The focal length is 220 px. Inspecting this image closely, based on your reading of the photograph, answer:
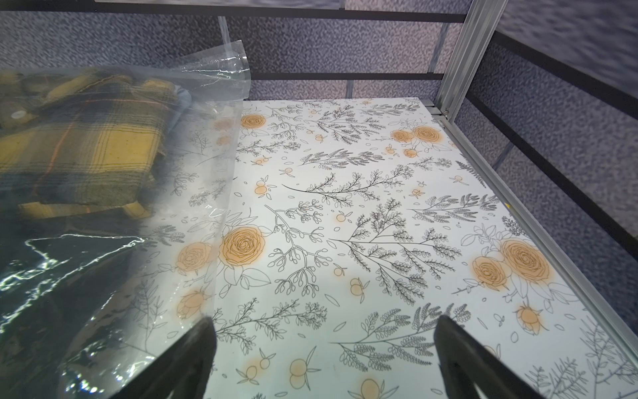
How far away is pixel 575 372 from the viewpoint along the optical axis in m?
0.152

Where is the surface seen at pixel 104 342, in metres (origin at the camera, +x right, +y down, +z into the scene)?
(-0.147, 0.089, 0.151)

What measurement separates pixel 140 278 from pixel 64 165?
115mm

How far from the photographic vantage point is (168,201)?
0.763ft

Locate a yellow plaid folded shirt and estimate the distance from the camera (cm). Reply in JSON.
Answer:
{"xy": [86, 148], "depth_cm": 20.2}

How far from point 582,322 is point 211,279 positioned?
11.63 inches

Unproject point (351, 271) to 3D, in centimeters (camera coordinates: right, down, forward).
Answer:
(2.5, 5.7, 19.2)

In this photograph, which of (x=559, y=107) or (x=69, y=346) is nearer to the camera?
(x=69, y=346)

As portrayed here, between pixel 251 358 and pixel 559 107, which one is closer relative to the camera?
pixel 251 358

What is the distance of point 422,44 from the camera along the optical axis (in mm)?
391

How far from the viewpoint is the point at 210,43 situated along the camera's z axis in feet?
1.157

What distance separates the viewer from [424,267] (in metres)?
0.199

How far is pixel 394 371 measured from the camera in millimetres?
149

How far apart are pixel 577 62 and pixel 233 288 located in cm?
43.0

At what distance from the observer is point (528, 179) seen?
0.314m

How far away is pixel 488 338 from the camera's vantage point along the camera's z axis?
0.538 ft

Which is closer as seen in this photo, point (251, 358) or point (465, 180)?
point (251, 358)

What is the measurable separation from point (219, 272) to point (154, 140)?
149mm
